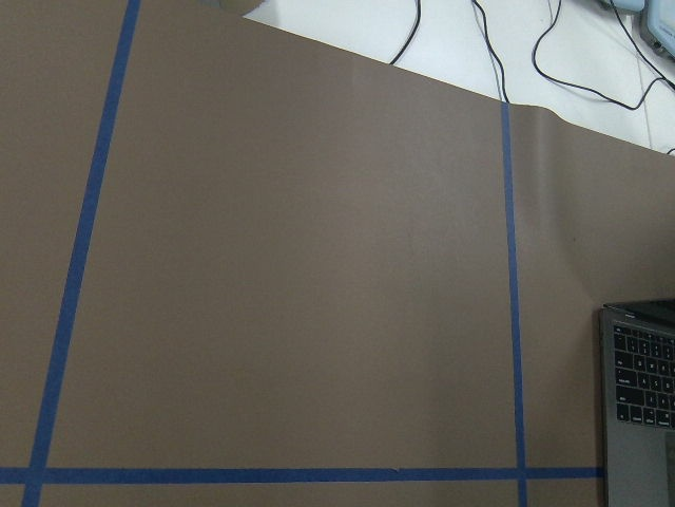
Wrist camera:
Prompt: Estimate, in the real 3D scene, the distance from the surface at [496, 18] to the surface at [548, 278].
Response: about 466 millimetres

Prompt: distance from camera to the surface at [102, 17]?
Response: about 413 millimetres

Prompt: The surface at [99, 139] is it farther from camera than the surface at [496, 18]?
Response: no

